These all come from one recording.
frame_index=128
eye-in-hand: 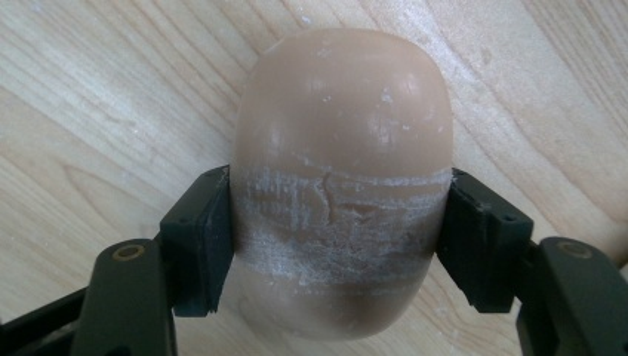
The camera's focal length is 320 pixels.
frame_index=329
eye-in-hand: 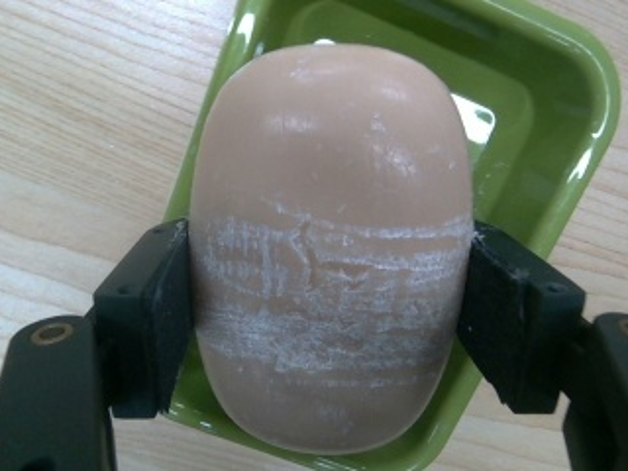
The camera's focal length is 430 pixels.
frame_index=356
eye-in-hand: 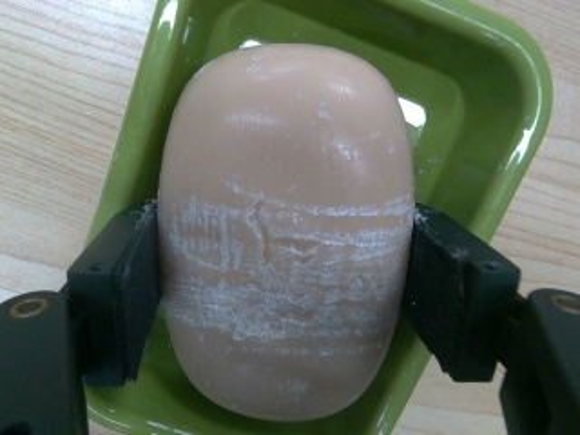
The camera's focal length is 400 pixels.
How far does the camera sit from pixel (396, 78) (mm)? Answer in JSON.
{"answer_mm": 114}
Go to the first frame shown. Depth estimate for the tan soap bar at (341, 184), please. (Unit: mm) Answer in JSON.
{"answer_mm": 60}
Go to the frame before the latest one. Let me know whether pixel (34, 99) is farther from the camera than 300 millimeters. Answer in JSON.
{"answer": false}
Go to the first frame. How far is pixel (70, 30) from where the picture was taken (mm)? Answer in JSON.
{"answer_mm": 90}
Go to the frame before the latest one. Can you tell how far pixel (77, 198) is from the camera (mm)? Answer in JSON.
{"answer_mm": 134}
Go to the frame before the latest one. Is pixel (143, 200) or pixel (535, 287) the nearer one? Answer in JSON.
{"answer": "pixel (535, 287)"}
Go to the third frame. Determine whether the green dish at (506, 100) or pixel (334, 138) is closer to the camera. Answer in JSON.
{"answer": "pixel (334, 138)"}
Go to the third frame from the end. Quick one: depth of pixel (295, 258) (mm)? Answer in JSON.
{"answer_mm": 72}
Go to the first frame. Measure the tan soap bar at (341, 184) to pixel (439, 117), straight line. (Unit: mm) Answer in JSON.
{"answer_mm": 23}
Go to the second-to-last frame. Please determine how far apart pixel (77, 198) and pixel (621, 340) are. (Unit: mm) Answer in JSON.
{"answer_mm": 143}
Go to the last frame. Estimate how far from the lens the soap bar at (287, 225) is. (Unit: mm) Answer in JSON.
{"answer_mm": 73}
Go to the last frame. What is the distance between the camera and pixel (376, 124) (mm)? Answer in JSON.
{"answer_mm": 76}
